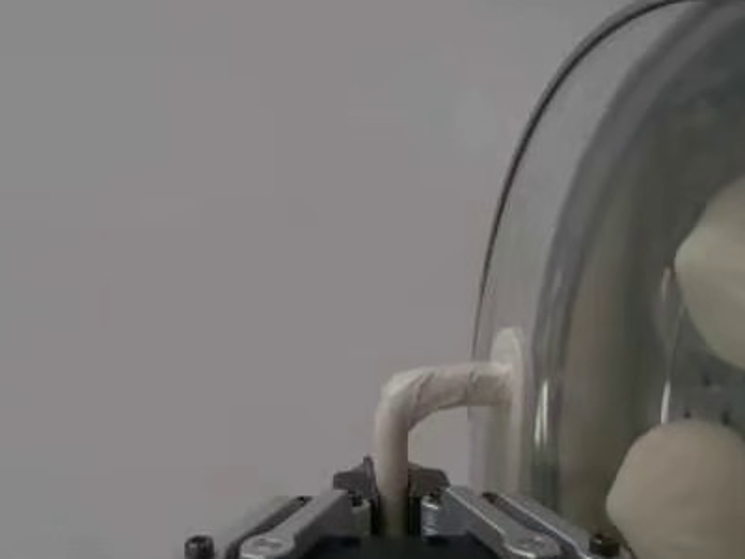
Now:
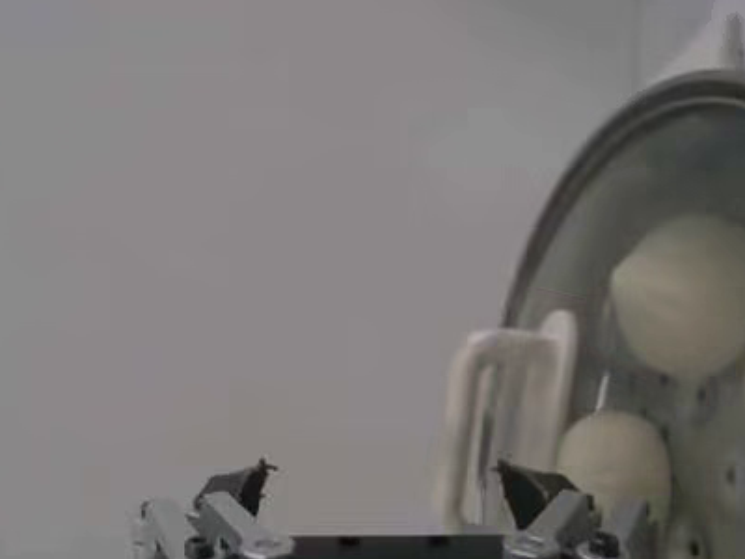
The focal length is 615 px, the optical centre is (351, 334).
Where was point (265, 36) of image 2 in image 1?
[232, 14]
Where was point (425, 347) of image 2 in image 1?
[448, 341]
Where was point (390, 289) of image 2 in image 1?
[402, 281]
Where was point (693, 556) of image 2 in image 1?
out of view
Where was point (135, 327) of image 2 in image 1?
[123, 356]
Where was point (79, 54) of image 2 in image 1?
[30, 63]
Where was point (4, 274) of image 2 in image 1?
out of view
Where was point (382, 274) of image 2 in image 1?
[391, 265]
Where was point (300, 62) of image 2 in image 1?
[274, 38]
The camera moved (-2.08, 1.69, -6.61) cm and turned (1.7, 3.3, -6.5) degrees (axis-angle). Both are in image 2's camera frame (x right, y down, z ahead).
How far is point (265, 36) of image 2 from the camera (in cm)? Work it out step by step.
Match in image 1: (232, 14)
Lens distortion: small
Corrected for the turn = (232, 14) rotated by (-1.7, -3.3, 6.5) degrees = (233, 20)
Shift in x = 233 - 265 = -32 px
Pixels from centre = 233 - 351 = -118 px
Depth = (focal length * move right - pixels from centre * move ahead) / shift = (615 * (-2.08) - (-118) * (-6.61)) / (-32) = (-1279.2 - 779.98) / (-32) = -2059.18 / (-32) = 64.3 cm
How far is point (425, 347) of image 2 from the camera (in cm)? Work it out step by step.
Match in image 1: (448, 341)
Lens distortion: small
Corrected for the turn = (448, 341) rotated by (-1.7, -3.3, 6.5) degrees = (410, 368)
Shift in y = 368 - 347 = 21 px
Pixels from centre = 368 - 334 = 34 px
Depth = (focal length * move down - pixels from centre * move ahead) / shift = (615 * 1.69 - 34 * (-6.61)) / 21 = (1039.35 - (-224.74)) / 21 = 1264.09 / 21 = 60.2 cm
